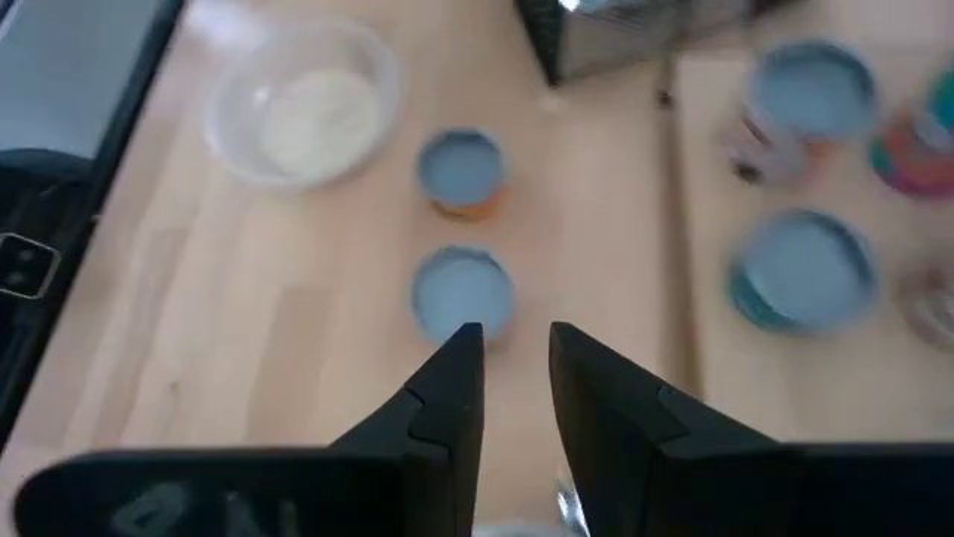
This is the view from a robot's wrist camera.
will need to grip the can at (462, 170), how wide is it
Reply in plain English.

To grasp the can at (462, 170), the gripper must open about 6.4cm.

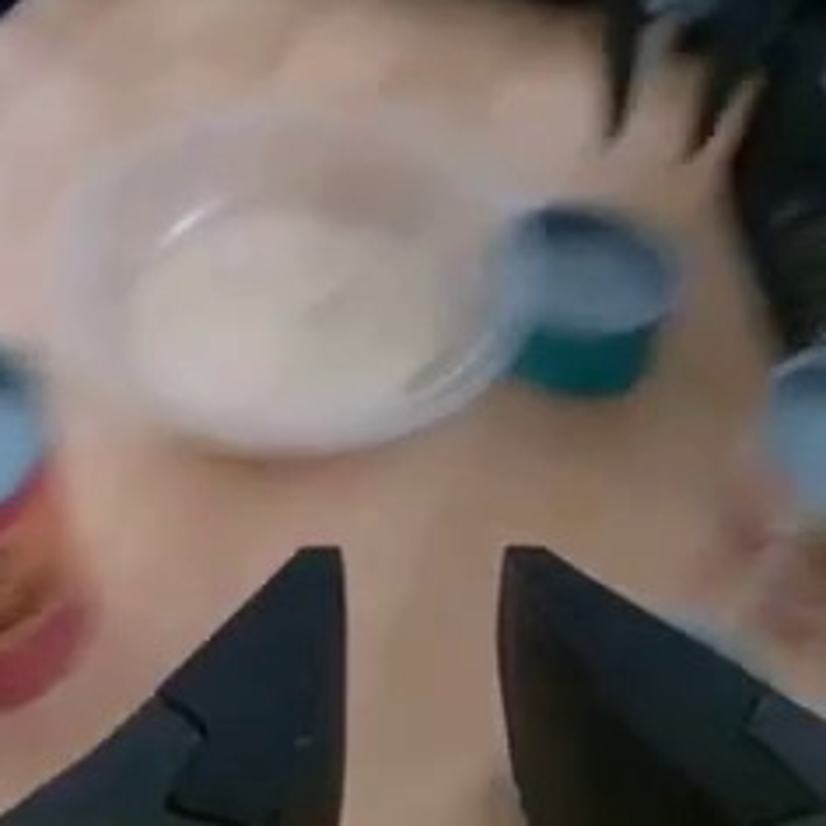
will need to grip the blue-topped can at (596, 267), how wide is it
Reply in plain English.

To grasp the blue-topped can at (596, 267), the gripper must open about 4.8cm.

